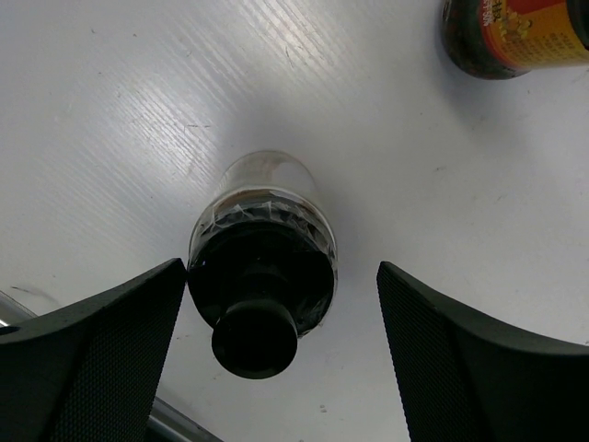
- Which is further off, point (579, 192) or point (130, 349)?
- point (579, 192)
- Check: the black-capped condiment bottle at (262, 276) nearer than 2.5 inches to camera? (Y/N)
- N
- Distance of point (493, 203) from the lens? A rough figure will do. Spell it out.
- nine inches
